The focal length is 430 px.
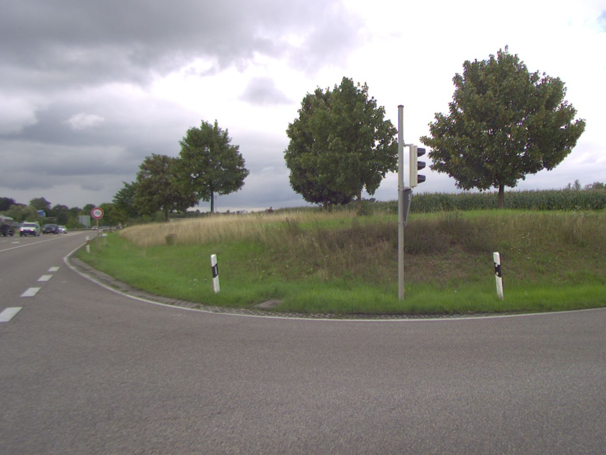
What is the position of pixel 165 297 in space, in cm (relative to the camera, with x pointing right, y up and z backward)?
(-299, -148, -965)

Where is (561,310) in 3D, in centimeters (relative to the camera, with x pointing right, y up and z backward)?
(472, -146, -745)

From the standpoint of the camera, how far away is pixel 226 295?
9.18 meters

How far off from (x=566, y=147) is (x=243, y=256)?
18.5m

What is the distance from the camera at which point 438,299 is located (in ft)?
26.2

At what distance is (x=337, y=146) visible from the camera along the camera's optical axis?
1802 centimetres

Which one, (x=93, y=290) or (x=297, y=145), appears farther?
(x=297, y=145)

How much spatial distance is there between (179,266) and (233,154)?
25.6 meters

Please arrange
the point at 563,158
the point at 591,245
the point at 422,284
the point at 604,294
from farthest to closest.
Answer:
the point at 563,158 → the point at 591,245 → the point at 422,284 → the point at 604,294

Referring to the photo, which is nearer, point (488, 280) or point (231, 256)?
point (488, 280)

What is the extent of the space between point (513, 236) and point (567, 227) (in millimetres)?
2289

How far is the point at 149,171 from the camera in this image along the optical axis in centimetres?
5866

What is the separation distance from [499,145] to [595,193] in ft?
59.2

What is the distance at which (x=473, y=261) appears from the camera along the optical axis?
11.8 m

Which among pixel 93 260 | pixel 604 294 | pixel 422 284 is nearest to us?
pixel 604 294

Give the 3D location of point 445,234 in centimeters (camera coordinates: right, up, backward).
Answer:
(435, -21, -1273)

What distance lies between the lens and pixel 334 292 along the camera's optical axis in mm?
8633

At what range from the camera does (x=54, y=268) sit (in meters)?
15.7

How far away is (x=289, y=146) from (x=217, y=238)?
81.9ft

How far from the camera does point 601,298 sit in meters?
8.13

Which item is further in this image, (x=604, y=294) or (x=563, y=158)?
(x=563, y=158)

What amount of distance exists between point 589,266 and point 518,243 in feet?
6.62

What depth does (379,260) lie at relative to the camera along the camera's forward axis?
11.9 metres
